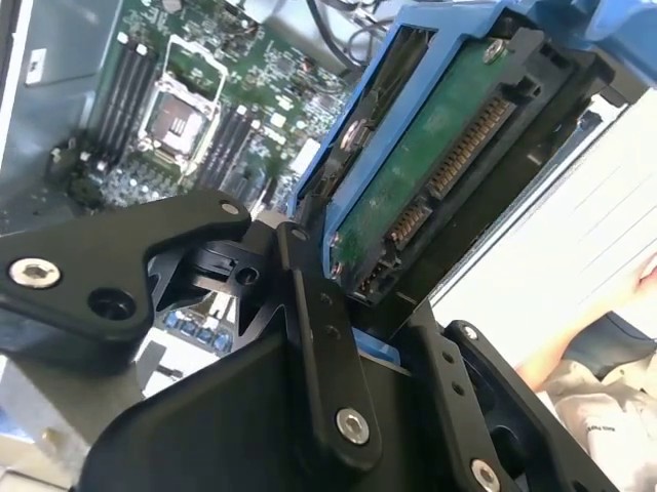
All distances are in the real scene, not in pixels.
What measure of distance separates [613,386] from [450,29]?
124.5 centimetres

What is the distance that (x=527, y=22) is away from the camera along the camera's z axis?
0.281ft

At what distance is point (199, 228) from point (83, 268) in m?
0.03

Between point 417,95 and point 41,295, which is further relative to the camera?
point 417,95

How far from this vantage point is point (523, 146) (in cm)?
8.4

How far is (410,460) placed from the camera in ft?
0.24

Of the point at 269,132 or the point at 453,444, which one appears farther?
the point at 269,132

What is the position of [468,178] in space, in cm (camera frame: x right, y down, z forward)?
(3.1, -1.4, 8.9)

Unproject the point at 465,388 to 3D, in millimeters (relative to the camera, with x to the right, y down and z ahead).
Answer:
(31, 32, 89)

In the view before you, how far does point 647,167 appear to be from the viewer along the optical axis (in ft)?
1.56

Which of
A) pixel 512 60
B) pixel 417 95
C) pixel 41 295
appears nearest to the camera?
pixel 41 295

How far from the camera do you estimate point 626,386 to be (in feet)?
3.34

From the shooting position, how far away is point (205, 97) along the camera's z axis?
458 mm

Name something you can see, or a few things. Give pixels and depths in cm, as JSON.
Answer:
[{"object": "disk", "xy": [437, 169], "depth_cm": 9.3}]

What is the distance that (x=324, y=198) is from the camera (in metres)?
0.14

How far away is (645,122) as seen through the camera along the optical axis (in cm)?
44.9

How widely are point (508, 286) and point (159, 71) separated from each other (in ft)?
1.73

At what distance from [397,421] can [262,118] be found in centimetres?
43.5
